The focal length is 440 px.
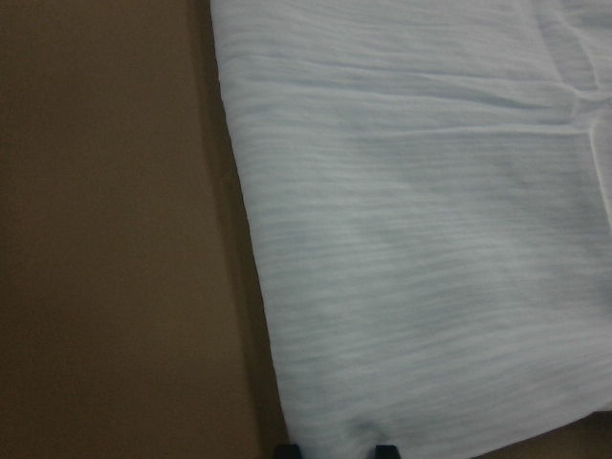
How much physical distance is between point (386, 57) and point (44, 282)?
0.162 m

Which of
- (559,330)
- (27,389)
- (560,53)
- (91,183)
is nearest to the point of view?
(27,389)

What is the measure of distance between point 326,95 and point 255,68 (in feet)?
0.099

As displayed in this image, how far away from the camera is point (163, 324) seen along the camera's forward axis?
15.4cm

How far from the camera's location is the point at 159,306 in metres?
0.155

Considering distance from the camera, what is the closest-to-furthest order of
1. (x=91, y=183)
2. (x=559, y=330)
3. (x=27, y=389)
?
1. (x=27, y=389)
2. (x=91, y=183)
3. (x=559, y=330)

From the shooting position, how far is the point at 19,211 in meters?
0.150

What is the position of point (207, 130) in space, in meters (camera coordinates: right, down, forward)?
(-0.039, -0.040, 0.176)

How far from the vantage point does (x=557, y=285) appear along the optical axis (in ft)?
0.624

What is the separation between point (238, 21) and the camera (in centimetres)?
17.8

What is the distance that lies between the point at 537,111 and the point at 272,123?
0.132 metres

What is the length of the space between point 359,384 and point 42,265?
115 mm

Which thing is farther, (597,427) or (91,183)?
(597,427)

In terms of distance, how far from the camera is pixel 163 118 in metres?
0.172

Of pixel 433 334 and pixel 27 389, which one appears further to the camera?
pixel 433 334

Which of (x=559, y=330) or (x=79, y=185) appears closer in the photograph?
(x=79, y=185)

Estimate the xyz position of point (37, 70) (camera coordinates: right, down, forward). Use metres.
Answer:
(-0.100, -0.060, 0.164)

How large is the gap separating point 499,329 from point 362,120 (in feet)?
0.331

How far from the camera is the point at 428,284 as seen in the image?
174 millimetres

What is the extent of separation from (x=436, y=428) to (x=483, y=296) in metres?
0.054

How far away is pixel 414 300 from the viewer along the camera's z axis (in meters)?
0.171

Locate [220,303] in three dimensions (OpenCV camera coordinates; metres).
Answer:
(-0.031, 0.026, 0.161)

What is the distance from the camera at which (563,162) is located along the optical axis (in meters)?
0.208
